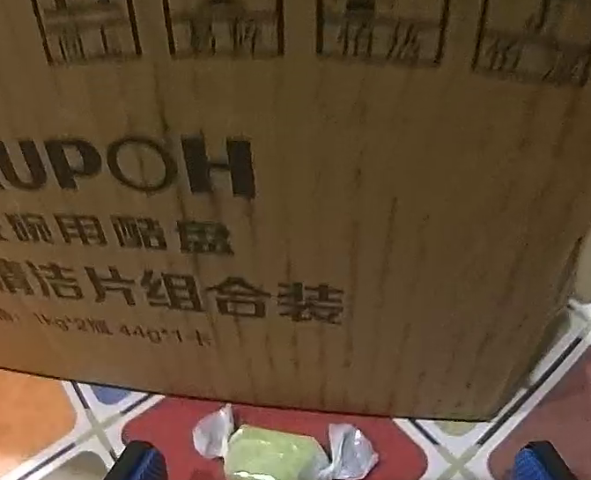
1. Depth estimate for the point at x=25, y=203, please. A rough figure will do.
about 4 in
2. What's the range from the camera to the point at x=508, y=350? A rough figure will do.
about 4 in
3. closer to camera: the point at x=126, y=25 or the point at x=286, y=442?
the point at x=126, y=25
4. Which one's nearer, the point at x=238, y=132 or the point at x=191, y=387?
the point at x=238, y=132
